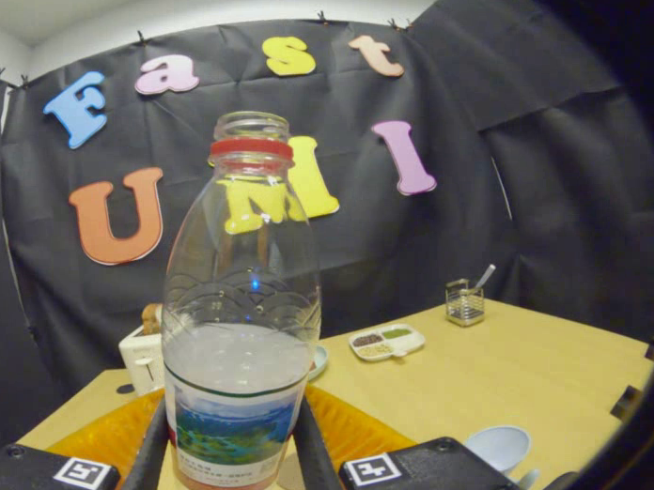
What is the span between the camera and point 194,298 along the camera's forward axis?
8.6cm

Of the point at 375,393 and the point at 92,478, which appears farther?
the point at 375,393

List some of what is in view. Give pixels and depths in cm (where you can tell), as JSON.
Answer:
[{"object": "spoon", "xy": [485, 277], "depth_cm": 67.7}, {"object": "orange mat", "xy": [106, 442], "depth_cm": 6.4}, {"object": "white toaster", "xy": [141, 358], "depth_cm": 41.2}, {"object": "clear plastic bottle", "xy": [242, 297]}, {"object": "pale blue cup", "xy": [498, 446]}, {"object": "wooden table", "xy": [510, 372]}]

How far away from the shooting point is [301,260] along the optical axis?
0.099 meters

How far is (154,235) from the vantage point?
29.05 inches

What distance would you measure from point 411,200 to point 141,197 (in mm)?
802

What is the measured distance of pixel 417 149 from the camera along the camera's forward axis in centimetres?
96.8

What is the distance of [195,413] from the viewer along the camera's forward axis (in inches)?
3.26

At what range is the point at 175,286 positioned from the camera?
90 millimetres

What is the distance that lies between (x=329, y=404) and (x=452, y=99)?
1.288 m

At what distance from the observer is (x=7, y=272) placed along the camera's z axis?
0.526 m

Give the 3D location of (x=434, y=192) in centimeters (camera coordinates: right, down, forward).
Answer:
(36.7, -19.7, 96.9)

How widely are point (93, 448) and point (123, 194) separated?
2.855 feet

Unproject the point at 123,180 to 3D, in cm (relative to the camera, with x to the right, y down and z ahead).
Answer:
(-56.8, -23.3, 73.4)

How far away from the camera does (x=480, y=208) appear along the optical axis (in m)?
1.011

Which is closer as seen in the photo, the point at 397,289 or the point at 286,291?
the point at 286,291

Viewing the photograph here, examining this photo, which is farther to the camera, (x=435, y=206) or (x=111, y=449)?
(x=435, y=206)

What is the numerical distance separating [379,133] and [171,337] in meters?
0.993
